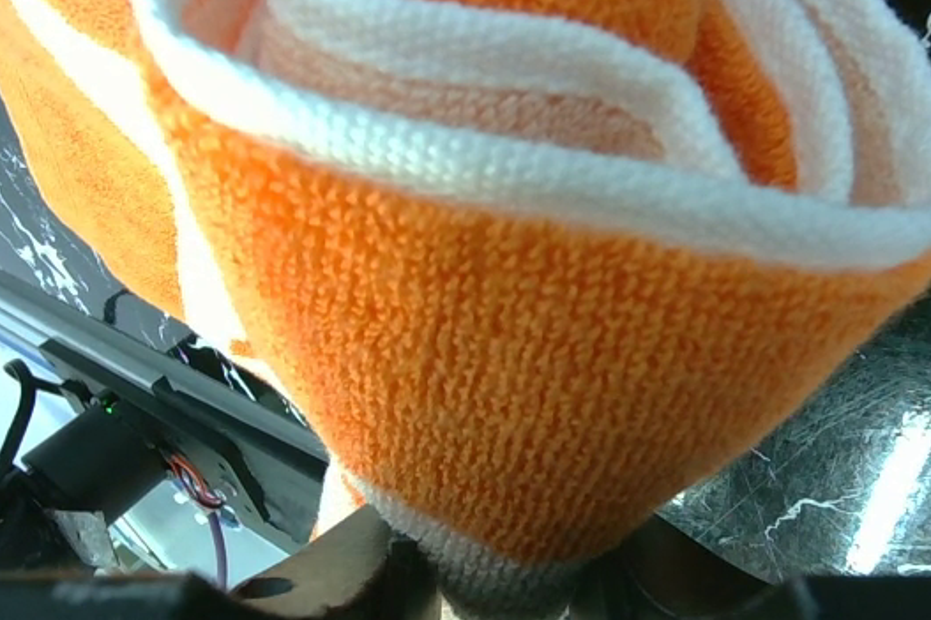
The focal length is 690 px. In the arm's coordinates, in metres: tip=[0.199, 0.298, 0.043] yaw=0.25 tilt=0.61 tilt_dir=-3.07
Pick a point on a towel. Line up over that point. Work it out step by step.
Towel: pixel (548, 209)
Where the gripper would land: (588, 362)
Offset right in the picture ≈ 0.030 m (as if seen from straight overhead; perspective puts the point's pixel left of the landing spot)
Offset up in the picture ≈ 0.087 m
Picture right, in the arm's axes = (cos(yaw), sin(yaw)) = (cos(0.25), sin(0.25)) = (0.969, 0.247)
Picture up, in the arm's axes = (-sin(yaw), cos(yaw)) = (-0.247, 0.969)
Move = offset right * picture right + offset up * picture up = 0.030 * (0.969, 0.247) + 0.087 * (-0.247, 0.969) = (0.008, 0.092) m
Target = tip + move = (0.199, 0.298) + (0.008, 0.092) = (0.207, 0.390) m
Distance to move = sqrt(0.008^2 + 0.092^2) = 0.092 m
Lined up to begin with (within 0.02 m)? 0.092 >= 0.02, so no
